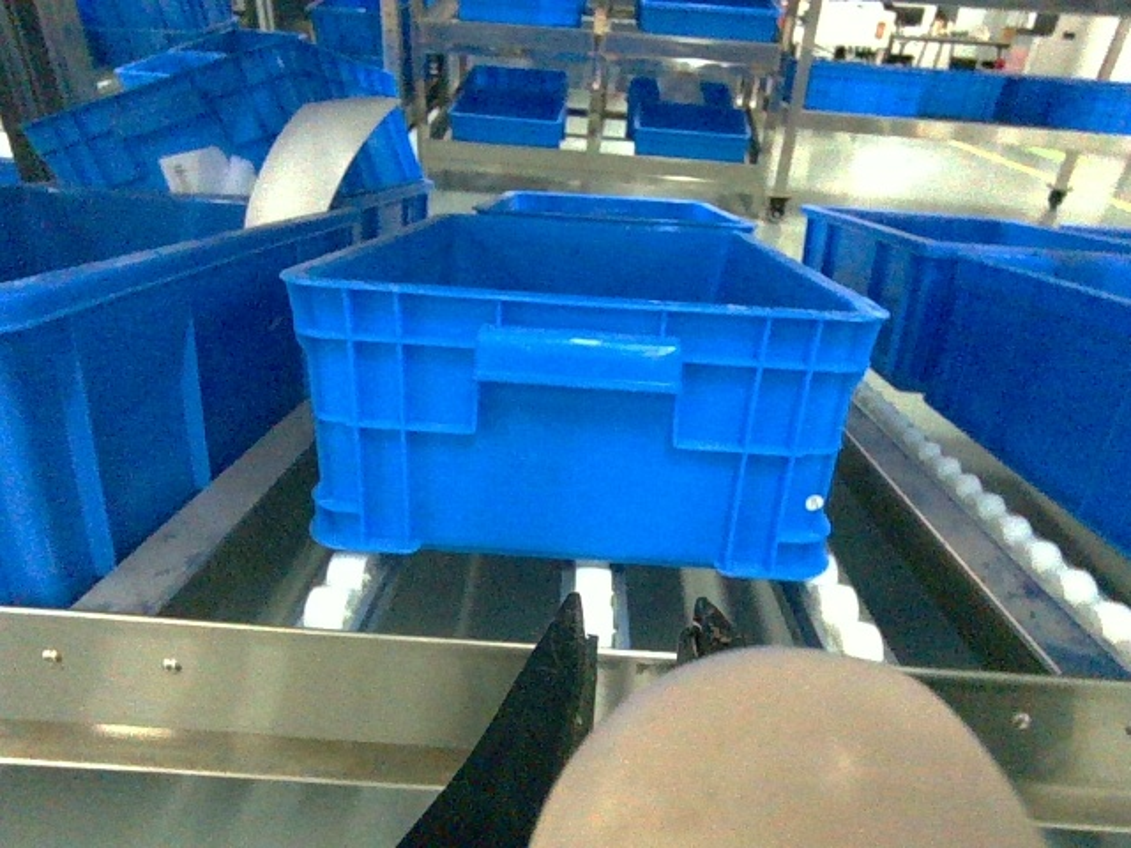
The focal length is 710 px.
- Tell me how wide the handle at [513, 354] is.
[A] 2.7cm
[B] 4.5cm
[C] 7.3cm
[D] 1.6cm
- [A]
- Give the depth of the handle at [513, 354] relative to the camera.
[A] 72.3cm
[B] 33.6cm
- [B]
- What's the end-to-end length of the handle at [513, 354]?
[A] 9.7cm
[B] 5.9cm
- [A]
